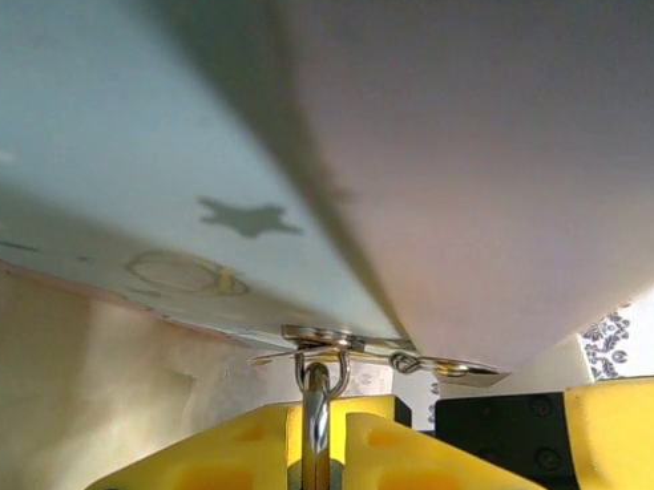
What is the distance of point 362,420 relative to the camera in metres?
0.084

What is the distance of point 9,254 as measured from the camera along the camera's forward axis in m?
0.070

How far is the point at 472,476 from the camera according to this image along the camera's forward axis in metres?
0.067

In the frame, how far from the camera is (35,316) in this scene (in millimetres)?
82

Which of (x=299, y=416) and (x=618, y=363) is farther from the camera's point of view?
(x=618, y=363)

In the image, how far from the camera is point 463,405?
0.541 feet

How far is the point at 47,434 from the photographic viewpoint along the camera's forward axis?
8.6 centimetres

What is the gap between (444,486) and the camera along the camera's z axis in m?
0.068

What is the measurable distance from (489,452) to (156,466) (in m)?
0.115

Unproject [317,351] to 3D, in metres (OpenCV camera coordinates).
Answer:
(-0.002, 0.020, 0.100)

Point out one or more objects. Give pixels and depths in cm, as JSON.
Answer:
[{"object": "tiny padlock", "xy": [317, 405], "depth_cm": 8.3}]

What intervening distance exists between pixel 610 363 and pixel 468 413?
0.487 meters

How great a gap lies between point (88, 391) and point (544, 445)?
121mm

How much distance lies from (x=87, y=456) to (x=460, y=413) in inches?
4.35

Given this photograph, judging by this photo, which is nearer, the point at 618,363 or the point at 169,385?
the point at 169,385

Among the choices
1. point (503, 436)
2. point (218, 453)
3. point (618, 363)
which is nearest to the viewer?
point (218, 453)

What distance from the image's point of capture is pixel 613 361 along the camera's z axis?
56.6 centimetres

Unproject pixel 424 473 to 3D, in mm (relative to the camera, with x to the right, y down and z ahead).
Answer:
(13, 31, 71)
